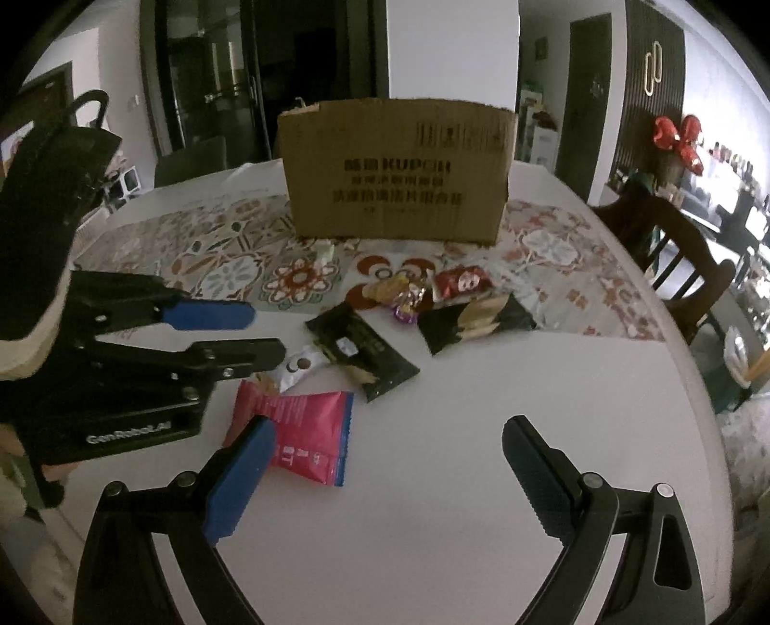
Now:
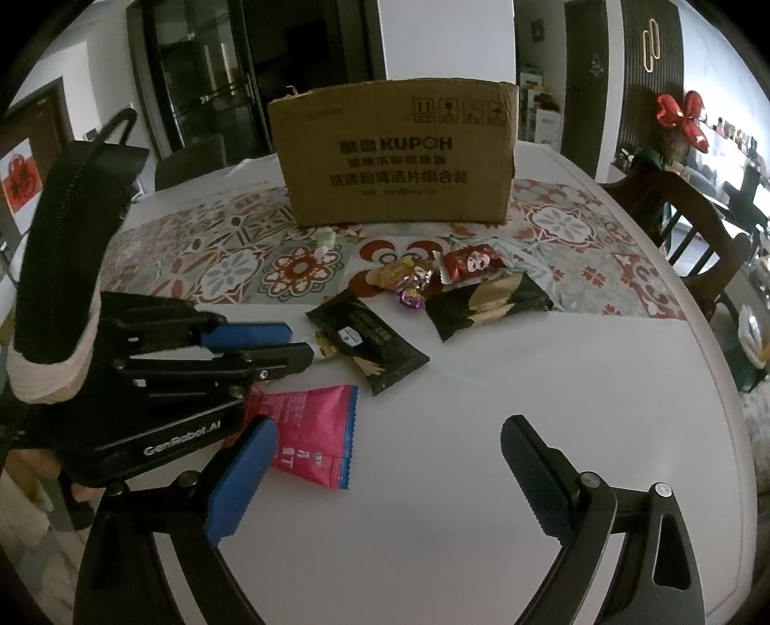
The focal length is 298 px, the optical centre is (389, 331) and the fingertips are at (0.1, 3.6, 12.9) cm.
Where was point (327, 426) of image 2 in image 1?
[325, 428]
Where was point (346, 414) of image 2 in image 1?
[342, 417]
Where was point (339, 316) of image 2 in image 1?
[337, 326]
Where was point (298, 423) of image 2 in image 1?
[298, 424]
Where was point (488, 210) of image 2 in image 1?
[480, 232]
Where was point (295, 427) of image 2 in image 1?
[295, 428]
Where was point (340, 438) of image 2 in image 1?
[336, 440]
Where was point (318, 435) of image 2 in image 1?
[317, 436]
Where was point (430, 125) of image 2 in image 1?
[431, 149]
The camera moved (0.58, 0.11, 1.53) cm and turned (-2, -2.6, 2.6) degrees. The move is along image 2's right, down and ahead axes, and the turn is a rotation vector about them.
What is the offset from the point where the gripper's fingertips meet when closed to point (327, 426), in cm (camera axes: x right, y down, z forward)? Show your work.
In image 1: (325, 428)
Lens distortion: small
With the camera's turn undone = (325, 428) rotated by (2, 2.6, -2.6) degrees = (344, 418)
Shift in x = 344 − 327 = 17 px
Pixels from centre = 344 − 389 = -45 px
Depth = (focal length × move right − pixels from centre × move ahead) ÷ shift = (298 × 0.58 − (-45) × 1.53) ÷ 17 = (172.84 − (-68.85)) ÷ 17 = 241.69 ÷ 17 = 14.2 cm
Right of the camera ≈ -3.1 cm
Down from the camera ≈ 4.8 cm
From the fingertips = (right, down, depth) − fingertips = (-3.1, 4.8, 14.2) − (0.1, 3.6, 12.9) = (-3.2, 1.2, 1.3) cm
Between the fingers? maybe
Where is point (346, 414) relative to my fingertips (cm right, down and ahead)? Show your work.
In image 1: (342, 417)
Lens distortion: small
With the camera's turn undone = (342, 417) rotated by (2, 2.6, -2.6) degrees = (360, 407)
Shift in x = 360 − 346 = 14 px
Pixels from centre = 360 − 389 = -29 px
Depth = (focal length × move right − pixels from centre × move ahead) ÷ shift = (298 × 0.58 − (-29) × 1.53) ÷ 14 = (172.84 − (-44.37)) ÷ 14 = 217.21 ÷ 14 = 15.5 cm
Right of the camera ≈ -2.3 cm
Down from the camera ≈ 4.5 cm
From the fingertips = (right, down, depth) − fingertips = (-2.3, 4.5, 15.5) − (0.1, 3.6, 12.9) = (-2.4, 0.9, 2.6) cm
Between the fingers? no
